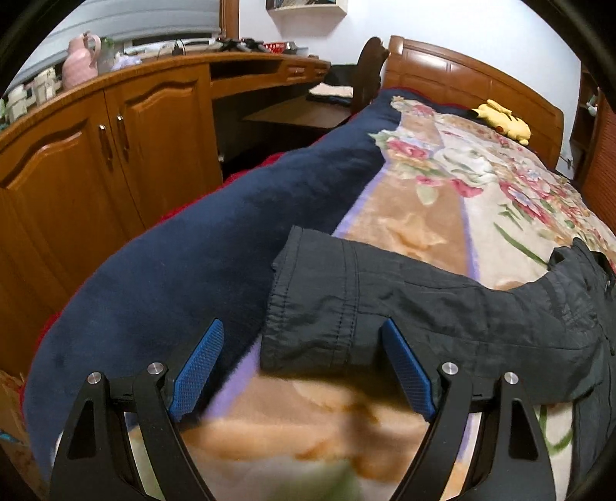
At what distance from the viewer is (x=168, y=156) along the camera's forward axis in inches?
22.03

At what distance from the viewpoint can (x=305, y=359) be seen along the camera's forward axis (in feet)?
0.387

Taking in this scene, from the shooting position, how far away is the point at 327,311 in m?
0.122

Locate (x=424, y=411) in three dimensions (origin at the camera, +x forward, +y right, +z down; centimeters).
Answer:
(6.2, 4.1, 5.2)

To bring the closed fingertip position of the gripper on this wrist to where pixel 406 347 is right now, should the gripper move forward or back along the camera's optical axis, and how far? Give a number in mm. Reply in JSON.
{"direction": "back", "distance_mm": 41}

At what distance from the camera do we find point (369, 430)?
0.101m

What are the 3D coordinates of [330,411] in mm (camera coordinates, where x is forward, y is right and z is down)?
(111, 15, 83)

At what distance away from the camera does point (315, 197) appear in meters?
0.234

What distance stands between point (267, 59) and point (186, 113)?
55.9 cm

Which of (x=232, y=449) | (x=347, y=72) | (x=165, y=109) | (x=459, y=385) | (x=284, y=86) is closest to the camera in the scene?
(x=459, y=385)

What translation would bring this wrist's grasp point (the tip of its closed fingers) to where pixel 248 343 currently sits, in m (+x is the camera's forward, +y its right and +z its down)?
(0.005, -0.033, 0.016)

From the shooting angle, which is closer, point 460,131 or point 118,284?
point 118,284

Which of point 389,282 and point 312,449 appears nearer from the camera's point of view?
point 312,449

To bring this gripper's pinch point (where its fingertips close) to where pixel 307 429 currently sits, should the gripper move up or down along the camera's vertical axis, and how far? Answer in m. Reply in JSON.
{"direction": "down", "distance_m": 0.056}

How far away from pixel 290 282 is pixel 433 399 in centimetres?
9.2

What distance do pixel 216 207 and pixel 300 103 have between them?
1100 millimetres

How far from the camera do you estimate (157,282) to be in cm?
13.4

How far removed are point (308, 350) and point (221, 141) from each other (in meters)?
0.952

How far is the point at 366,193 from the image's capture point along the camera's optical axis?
0.260 m

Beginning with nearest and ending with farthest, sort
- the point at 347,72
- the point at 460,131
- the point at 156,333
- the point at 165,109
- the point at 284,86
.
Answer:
the point at 156,333 → the point at 165,109 → the point at 460,131 → the point at 284,86 → the point at 347,72

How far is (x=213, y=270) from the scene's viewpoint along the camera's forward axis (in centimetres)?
14.8

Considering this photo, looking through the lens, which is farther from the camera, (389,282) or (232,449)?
(389,282)

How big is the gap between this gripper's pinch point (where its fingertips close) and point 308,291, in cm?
1.8

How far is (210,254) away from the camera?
0.155 m

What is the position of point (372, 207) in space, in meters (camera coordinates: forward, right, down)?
(0.240, 0.074, -0.055)

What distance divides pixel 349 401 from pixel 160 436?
10.1cm

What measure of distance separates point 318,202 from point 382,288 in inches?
4.91
